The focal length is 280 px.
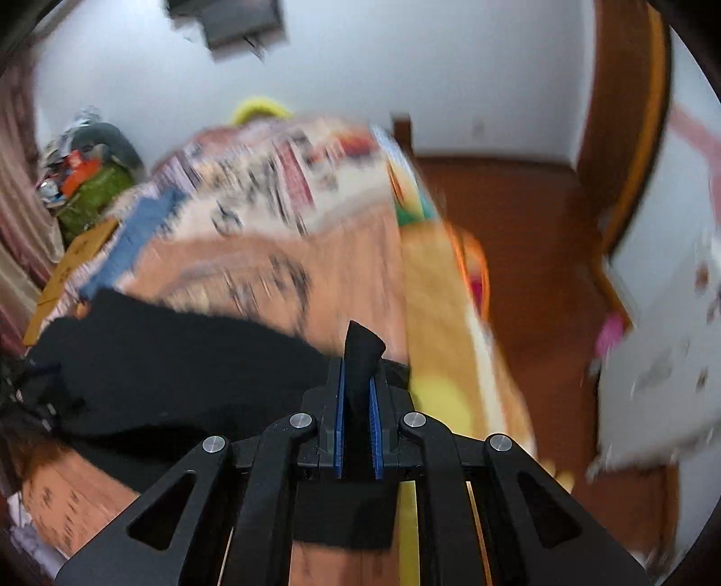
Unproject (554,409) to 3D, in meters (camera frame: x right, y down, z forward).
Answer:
(0.636, 0.346, 0.658)

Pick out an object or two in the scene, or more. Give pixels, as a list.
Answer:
- black pants [365,353]
- white cabinet [653,338]
- wooden door [630,135]

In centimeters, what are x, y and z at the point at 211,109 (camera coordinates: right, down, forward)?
(-78.9, -106.2, 114.1)

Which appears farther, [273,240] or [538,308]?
[538,308]

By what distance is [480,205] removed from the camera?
4.116 feet

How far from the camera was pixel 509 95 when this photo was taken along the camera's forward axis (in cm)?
112.9

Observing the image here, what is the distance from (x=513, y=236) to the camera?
3.617 feet

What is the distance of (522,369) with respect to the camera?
0.75 meters

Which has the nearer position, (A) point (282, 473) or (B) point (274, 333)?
(A) point (282, 473)

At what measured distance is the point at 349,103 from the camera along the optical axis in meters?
1.23

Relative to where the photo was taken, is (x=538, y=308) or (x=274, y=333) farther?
(x=538, y=308)

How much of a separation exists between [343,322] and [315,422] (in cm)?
23.2

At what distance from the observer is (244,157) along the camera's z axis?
0.61 m

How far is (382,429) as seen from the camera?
0.08 metres

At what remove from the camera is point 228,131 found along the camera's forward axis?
0.69 metres

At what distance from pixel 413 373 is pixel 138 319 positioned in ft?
1.12

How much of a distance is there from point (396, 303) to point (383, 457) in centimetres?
24.5

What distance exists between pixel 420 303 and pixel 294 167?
39.3 cm
